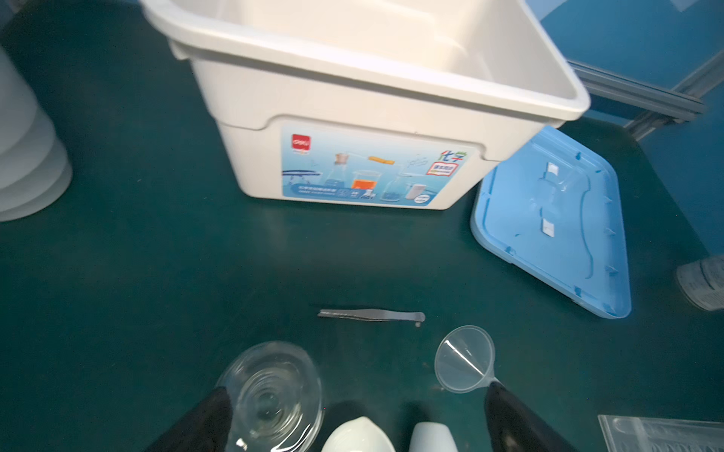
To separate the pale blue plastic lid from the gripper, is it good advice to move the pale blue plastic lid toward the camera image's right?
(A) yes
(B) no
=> A
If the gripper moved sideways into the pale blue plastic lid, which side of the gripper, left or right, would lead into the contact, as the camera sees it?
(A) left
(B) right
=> B
